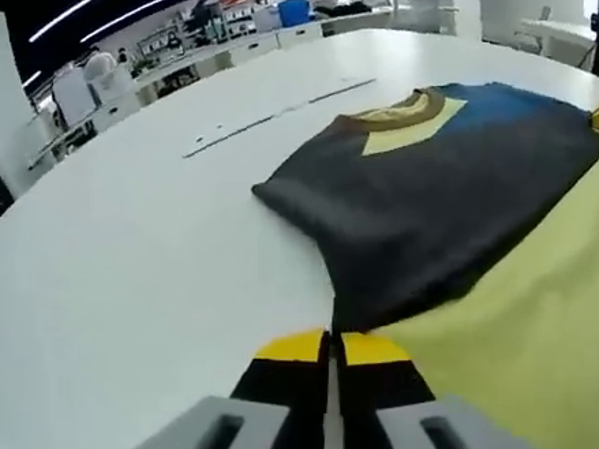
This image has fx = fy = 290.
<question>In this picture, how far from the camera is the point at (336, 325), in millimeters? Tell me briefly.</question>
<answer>From the viewpoint of this photo, the point at (336, 325) is 126mm away.</answer>
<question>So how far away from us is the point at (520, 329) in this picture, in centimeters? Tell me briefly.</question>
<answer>The point at (520, 329) sits 9.5cm from the camera.</answer>
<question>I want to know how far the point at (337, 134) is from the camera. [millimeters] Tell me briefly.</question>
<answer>The point at (337, 134) sits 265mm from the camera.</answer>
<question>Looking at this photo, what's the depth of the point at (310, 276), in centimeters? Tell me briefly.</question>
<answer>Measured from the camera, the point at (310, 276) is 15.7cm away.</answer>
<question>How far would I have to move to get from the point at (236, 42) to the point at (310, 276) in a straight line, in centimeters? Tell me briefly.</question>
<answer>The actual distance between the point at (236, 42) and the point at (310, 276) is close to 249.8cm.</answer>
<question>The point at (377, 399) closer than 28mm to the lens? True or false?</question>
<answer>false</answer>
